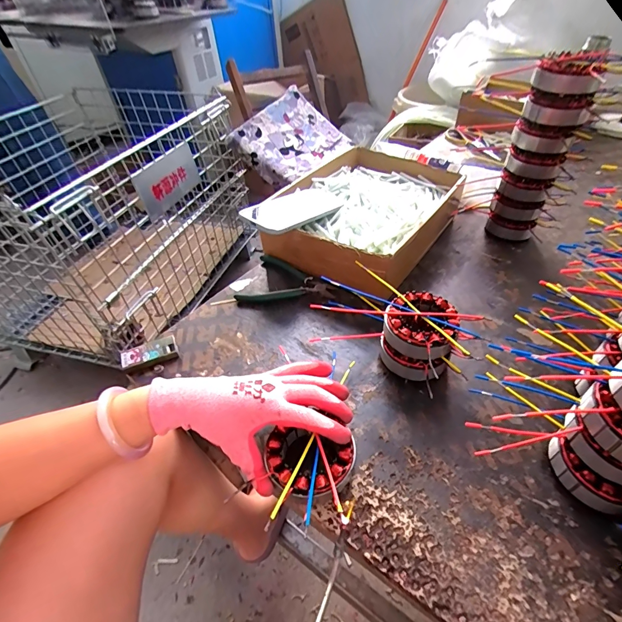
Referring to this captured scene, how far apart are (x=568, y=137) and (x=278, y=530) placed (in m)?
0.82

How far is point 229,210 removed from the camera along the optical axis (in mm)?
1417

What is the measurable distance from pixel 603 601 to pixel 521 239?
536 mm

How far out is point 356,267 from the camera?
1.691ft

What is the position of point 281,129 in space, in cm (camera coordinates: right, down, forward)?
(-9.4, -61.3, 126.0)

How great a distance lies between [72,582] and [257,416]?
0.21 m

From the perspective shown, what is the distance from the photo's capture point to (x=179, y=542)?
2.695 ft

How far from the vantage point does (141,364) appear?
1.555 ft

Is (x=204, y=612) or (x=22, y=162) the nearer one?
(x=204, y=612)

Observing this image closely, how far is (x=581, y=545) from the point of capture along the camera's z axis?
29.4cm

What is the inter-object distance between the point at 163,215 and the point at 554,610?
113.3 centimetres

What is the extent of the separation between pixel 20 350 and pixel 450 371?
1.41m

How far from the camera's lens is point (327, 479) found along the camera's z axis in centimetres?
31.8

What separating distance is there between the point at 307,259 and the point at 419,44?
174.5cm

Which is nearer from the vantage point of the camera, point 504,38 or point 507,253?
point 507,253

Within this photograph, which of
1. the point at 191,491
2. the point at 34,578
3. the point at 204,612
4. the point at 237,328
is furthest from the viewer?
the point at 204,612

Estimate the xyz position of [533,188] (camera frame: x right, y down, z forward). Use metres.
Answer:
(0.362, -0.197, 0.563)

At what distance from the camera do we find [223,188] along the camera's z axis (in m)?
1.35

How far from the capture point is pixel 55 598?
31.4cm

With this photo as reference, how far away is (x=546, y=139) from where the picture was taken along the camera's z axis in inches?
20.34

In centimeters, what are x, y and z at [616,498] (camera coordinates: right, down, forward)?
(27.2, 16.7, 29.0)

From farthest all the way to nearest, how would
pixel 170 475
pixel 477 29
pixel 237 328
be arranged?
1. pixel 477 29
2. pixel 237 328
3. pixel 170 475

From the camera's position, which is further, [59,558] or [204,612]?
[204,612]
